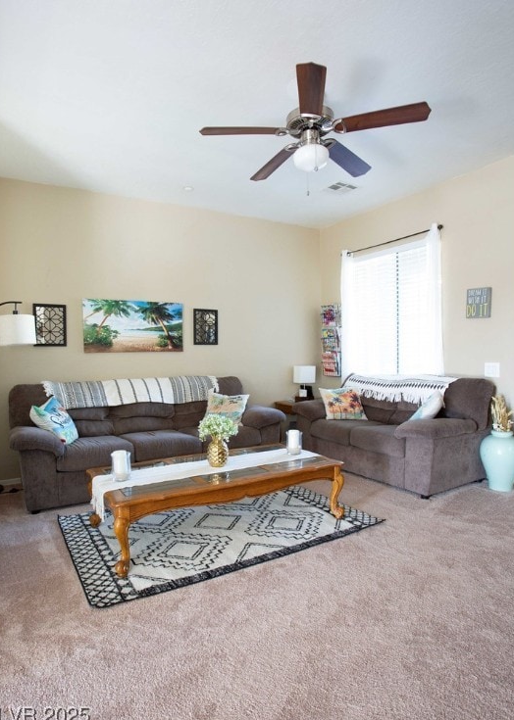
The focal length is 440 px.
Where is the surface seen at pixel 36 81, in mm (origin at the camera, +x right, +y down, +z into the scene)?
(-1342, -1698, 2715)

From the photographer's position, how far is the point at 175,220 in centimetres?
507

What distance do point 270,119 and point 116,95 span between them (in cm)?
105

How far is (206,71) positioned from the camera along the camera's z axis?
2.61 m

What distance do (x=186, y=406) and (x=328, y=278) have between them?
2663 mm

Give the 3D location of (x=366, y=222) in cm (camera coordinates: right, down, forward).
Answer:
(133, -167, 539)

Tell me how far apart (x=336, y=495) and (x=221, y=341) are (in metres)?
2.70

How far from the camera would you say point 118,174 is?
417cm

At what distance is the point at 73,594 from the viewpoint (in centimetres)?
228

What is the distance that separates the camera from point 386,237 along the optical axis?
16.8ft

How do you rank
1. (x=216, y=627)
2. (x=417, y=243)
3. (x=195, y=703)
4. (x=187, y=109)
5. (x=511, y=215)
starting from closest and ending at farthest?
(x=195, y=703), (x=216, y=627), (x=187, y=109), (x=511, y=215), (x=417, y=243)

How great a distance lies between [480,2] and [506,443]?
10.3 feet

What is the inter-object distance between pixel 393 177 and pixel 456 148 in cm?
69

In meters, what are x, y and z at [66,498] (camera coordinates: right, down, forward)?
(-1.49, 1.08, 3.47)

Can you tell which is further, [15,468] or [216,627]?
[15,468]

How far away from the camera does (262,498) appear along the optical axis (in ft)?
12.1

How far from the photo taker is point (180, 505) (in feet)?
8.44

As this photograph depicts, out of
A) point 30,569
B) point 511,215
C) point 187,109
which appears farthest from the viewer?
point 511,215

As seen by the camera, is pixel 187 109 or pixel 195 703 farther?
pixel 187 109

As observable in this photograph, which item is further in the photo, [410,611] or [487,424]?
[487,424]

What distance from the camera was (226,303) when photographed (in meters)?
5.40

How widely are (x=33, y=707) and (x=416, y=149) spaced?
4221mm

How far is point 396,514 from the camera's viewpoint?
129 inches
